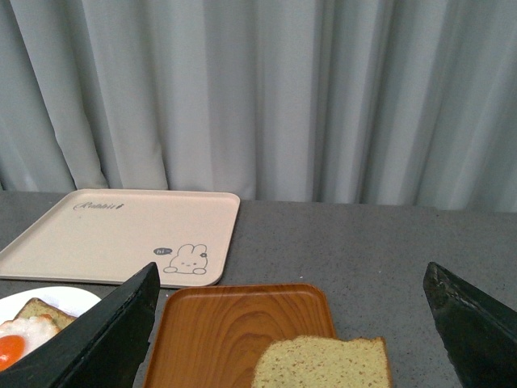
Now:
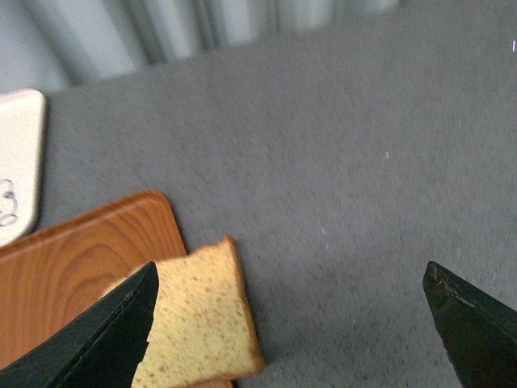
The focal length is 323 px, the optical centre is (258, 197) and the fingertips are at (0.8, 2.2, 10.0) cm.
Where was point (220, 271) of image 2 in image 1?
[373, 362]
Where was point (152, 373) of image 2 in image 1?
out of view
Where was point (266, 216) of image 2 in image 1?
[405, 338]
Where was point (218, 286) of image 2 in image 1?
[371, 373]
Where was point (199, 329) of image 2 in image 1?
out of view
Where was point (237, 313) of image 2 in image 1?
out of view
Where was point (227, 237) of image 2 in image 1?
[381, 337]
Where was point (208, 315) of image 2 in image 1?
out of view
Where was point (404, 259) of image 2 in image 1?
out of view
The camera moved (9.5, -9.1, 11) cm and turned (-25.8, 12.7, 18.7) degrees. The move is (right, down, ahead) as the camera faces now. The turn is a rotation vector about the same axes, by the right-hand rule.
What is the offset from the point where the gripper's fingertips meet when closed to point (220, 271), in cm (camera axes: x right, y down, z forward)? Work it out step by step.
Same point in image 1: (373, 362)
Lens distortion: small
With the camera's turn undone = (373, 362) rotated by (25.8, -12.7, -18.7) degrees = (308, 174)
Shift in y = 174 - 271 = -97 px
Pixels from centre = 174 - 197 = -23 px
Depth = (focal length · move down - pixels from centre · move ahead) / shift = (323 · (-9.1) - (-23) · 11) / (-97) = (-2939.3 - (-253)) / (-97) = -2686.3 / (-97) = 27.7 cm
Right of the camera = (x - centre x) · depth / focal length = (220 - 258) · 27.7 / 323 = -3.3 cm
Down from the camera = (y - centre y) · depth / focal length = (271 - 197) · 27.7 / 323 = 6.3 cm
From the fingertips = (right, down, depth) - fingertips = (-3.3, 6.3, 27.7) - (0.8, 2.2, 10.0) = (-4.1, 4.1, 17.7) cm
If I closed now, would that point be between the fingertips? no
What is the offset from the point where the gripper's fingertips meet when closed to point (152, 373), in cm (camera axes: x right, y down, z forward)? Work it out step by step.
Same point in image 1: out of view, so can't triangulate
Depth ≈ 25.2 cm
Right of the camera = (x - centre x) · depth / focal length = (152 - 258) · 25.2 / 323 = -8.3 cm
Down from the camera = (y - centre y) · depth / focal length = (373 - 197) · 25.2 / 323 = 13.7 cm
From the fingertips = (right, down, depth) - fingertips = (-8.3, 13.7, 25.2) - (0.8, 2.2, 10.0) = (-9.1, 11.5, 15.2) cm
If I closed now, would that point be between the fingertips? no
